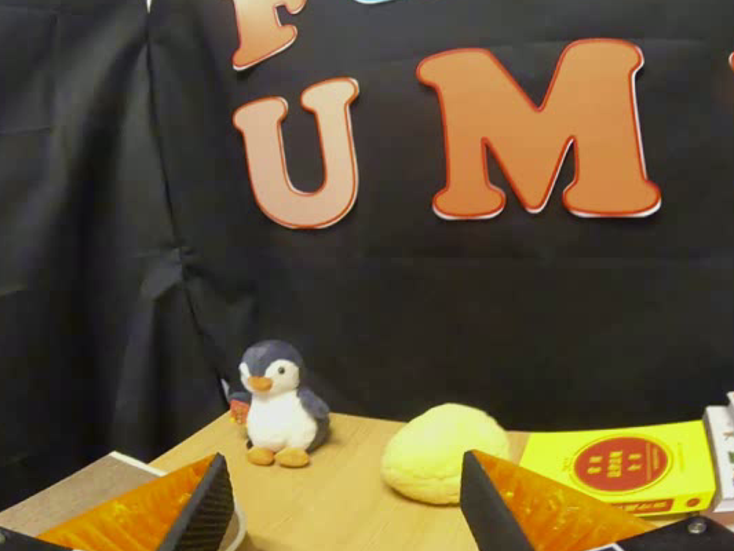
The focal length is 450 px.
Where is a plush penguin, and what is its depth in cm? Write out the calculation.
Pixel: (289, 413)
Endpoints: (249, 406), (321, 400)
Apparent size = √((321 − 249)² + (406 − 400)²) = 72 px
Actual size ≈ 11.9 cm
Distance = focal length × actual size / apparent size = 450 × 11.9 / 72 = 74.4 cm
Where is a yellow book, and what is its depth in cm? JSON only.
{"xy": [639, 466], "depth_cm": 43.3}
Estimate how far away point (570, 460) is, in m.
0.498
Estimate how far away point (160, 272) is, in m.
1.101
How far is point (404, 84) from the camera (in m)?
0.757
